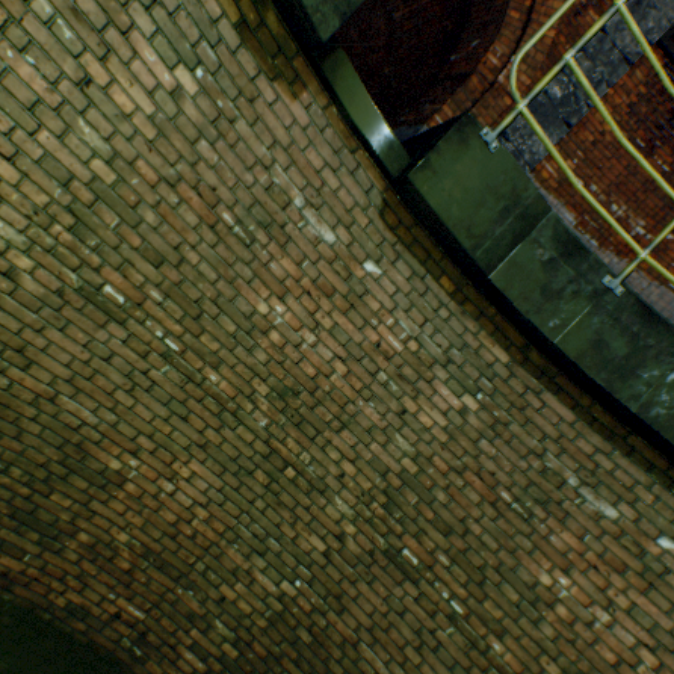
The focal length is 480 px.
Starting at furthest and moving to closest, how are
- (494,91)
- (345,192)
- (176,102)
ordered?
1. (494,91)
2. (345,192)
3. (176,102)

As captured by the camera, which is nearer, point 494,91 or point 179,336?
point 179,336

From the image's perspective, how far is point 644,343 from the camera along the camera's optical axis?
12.4 feet

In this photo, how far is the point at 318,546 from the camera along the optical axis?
154 inches

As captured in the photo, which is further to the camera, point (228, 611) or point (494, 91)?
point (494, 91)

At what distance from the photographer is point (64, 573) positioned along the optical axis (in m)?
3.56

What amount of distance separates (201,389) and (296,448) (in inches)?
36.2

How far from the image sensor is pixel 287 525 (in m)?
3.89

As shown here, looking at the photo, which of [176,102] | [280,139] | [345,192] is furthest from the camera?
[345,192]

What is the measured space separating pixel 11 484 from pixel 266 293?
7.66 ft

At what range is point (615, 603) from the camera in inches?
141

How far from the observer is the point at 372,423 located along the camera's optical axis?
13.1ft

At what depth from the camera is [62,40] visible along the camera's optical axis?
2.59 metres

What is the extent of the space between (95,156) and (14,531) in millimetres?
2744

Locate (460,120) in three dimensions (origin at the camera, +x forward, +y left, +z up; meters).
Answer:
(3.58, -0.83, 1.46)

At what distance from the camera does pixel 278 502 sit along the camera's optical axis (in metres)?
3.90

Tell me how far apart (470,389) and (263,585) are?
94.7 inches

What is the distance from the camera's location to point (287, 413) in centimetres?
387

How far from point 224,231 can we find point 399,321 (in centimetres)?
154

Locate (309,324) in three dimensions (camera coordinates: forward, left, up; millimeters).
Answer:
(3841, 230, 83)

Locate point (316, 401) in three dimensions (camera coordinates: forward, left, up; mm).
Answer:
(3916, 174, -540)

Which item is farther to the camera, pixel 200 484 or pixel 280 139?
pixel 200 484

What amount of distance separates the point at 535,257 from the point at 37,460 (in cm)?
399
